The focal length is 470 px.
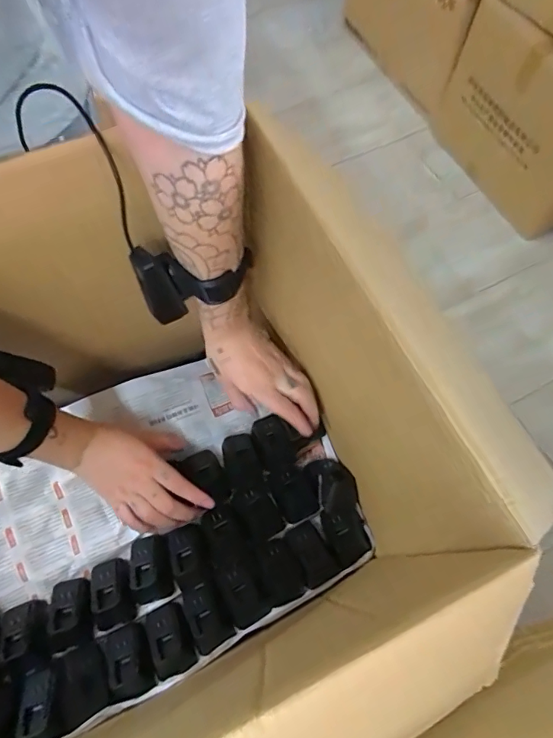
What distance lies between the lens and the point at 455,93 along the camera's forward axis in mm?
1361

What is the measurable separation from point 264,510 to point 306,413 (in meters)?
0.13

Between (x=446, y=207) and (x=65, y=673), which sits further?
(x=446, y=207)

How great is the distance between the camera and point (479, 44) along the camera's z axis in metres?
1.23

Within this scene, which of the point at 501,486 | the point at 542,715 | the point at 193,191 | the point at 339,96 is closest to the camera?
the point at 501,486

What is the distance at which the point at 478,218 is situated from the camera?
136.7 centimetres

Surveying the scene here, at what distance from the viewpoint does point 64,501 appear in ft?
1.79

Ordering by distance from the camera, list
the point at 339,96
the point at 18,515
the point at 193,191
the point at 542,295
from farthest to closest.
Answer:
the point at 339,96
the point at 542,295
the point at 18,515
the point at 193,191

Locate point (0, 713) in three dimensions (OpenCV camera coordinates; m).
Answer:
(-0.265, 0.331, 0.451)

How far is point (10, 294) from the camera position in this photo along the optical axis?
1.368 feet

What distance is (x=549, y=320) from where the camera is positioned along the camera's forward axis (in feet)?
4.12

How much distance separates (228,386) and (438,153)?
1.32 m

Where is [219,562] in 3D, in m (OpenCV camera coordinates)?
(-0.063, 0.216, 0.524)

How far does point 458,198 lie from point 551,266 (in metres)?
0.34

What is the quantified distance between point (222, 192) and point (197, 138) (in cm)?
4.1

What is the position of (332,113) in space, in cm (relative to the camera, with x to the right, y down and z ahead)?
(20.6, -93.9, 172.2)

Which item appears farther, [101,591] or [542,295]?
[542,295]

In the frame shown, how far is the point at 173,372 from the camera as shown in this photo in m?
0.60

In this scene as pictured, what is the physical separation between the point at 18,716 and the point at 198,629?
0.18 m

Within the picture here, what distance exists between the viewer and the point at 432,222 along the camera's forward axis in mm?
1466

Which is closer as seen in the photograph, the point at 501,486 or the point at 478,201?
the point at 501,486

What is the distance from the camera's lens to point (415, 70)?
1.47m

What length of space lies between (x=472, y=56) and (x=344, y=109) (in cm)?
52.7
